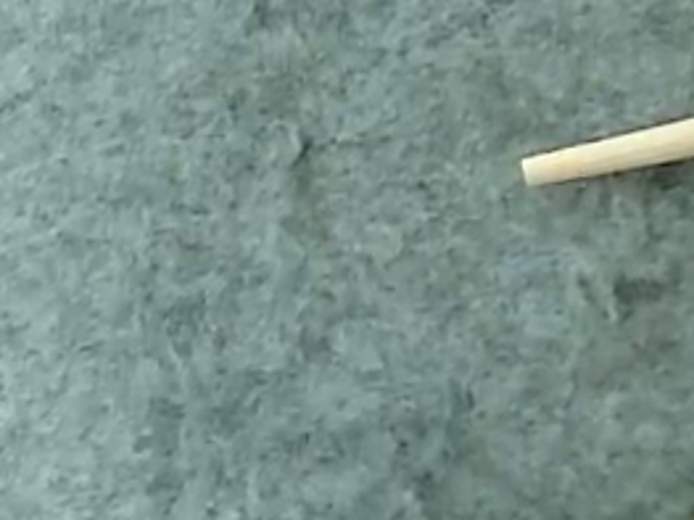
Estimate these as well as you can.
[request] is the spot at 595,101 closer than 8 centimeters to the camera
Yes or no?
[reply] no
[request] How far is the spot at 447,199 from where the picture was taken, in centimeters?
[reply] 19.6 centimeters
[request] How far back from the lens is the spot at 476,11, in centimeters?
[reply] 21.0 centimeters
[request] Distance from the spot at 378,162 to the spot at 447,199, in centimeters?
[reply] 1.4 centimeters
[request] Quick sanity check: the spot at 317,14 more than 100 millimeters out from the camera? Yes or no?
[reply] yes
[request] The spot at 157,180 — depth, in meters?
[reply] 0.213 meters
